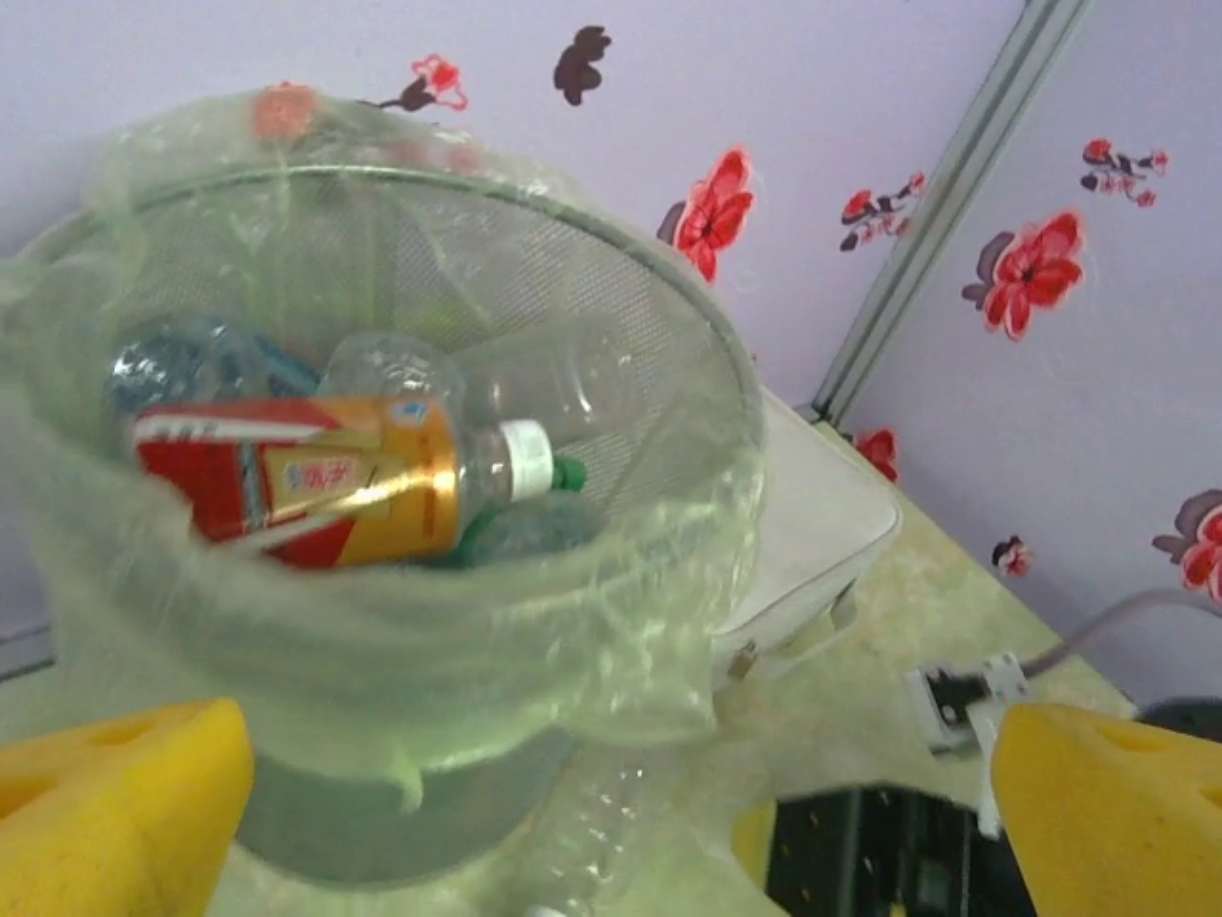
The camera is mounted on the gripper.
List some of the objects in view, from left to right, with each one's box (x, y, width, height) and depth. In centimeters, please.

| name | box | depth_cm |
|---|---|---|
| clear plastic trash bag | [0, 86, 764, 722] | 34.9 |
| clear plastic bottle | [107, 315, 164, 100] | 28.3 |
| clear plastic bottle | [130, 395, 435, 172] | 23.0 |
| clear plastic bottle | [319, 332, 147, 77] | 31.2 |
| clear plastic cup | [454, 317, 186, 130] | 40.2 |
| clear plastic bottle | [460, 489, 145, 76] | 25.7 |
| clear plastic bottle | [517, 747, 163, 170] | 42.6 |
| white box | [714, 392, 187, 294] | 54.6 |

